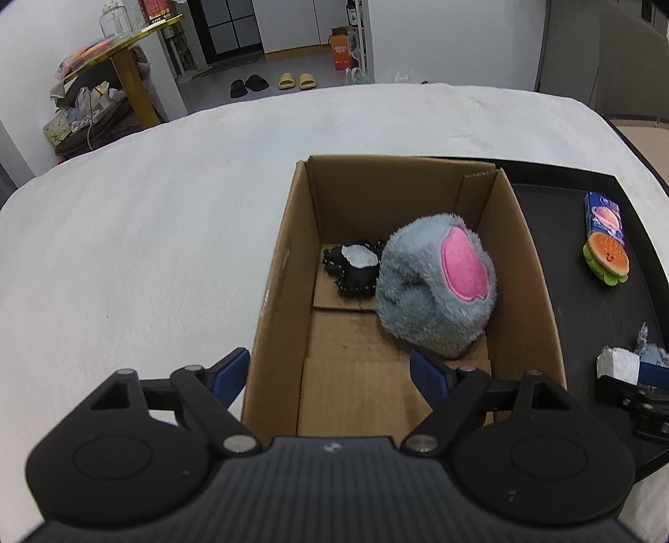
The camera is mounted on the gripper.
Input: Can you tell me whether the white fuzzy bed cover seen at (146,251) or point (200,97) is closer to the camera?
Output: the white fuzzy bed cover seen at (146,251)
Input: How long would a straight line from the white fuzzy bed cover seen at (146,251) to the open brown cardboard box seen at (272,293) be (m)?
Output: approx. 0.254 m
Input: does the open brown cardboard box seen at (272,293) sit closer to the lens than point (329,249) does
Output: yes
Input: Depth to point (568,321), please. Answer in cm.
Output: approx. 20.1 cm
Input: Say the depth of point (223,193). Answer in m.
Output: approx. 0.353 m
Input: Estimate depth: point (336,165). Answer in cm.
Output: approx. 19.9 cm
